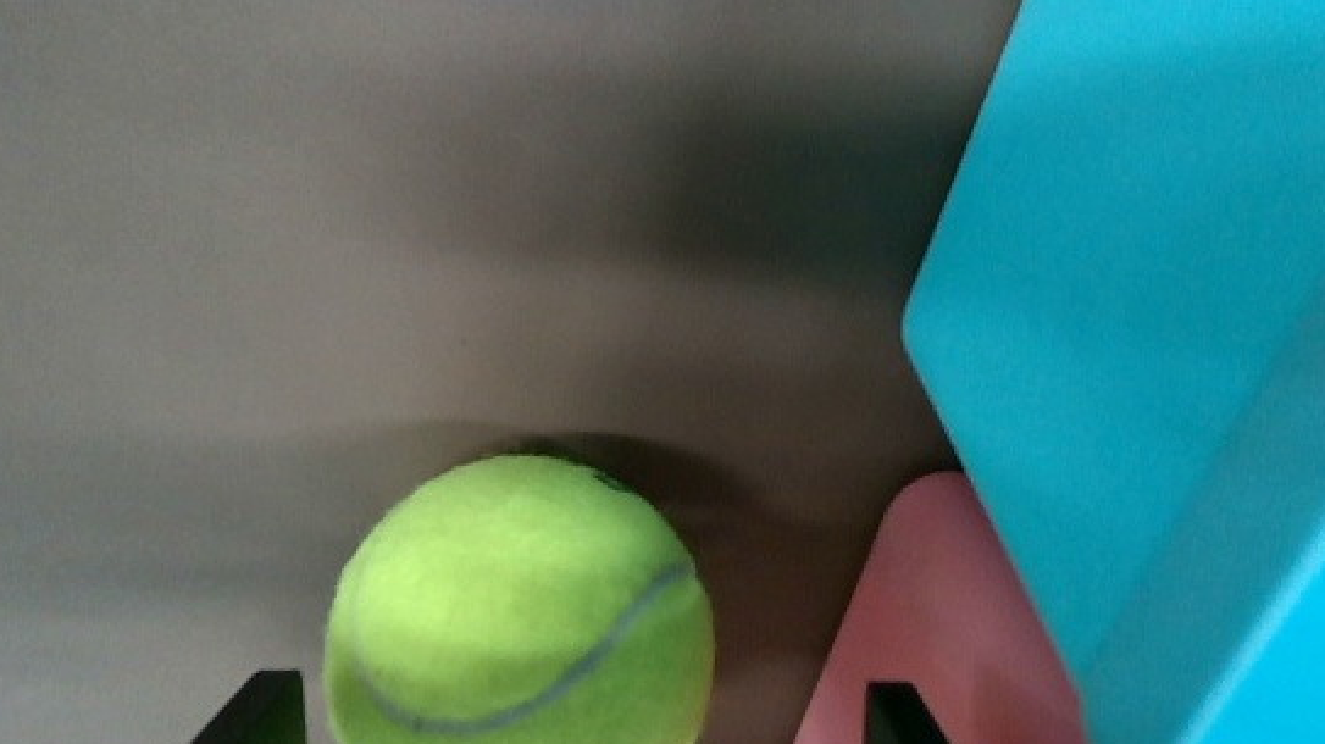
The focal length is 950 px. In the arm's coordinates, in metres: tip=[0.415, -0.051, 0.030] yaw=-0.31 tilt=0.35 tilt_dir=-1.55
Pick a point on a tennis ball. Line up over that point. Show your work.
Tennis ball: at (518, 664)
Going straight down, the gripper lands at: (590, 696)
Error right in the image ≈ -0.010 m
Error up in the image ≈ 0.025 m
Image right, in the arm's axes = (cos(yaw), sin(yaw)) = (cos(-0.31), sin(-0.31)) = (0.952, -0.305)
Image up, in the arm's axes = (-sin(yaw), cos(yaw)) = (0.305, 0.952)
Move = error right × image right + error up × image up = -0.010 × (0.952, -0.305) + 0.025 × (0.305, 0.952) = (-0.002, 0.027) m
New position = tip + move = (0.415, -0.051) + (-0.002, 0.027) = (0.413, -0.024) m
Distance to move = √((-0.002)² + 0.027²) = 0.027 m
Lined up to begin with (within 0.02 m)? 0.027 ≥ 0.02, so no
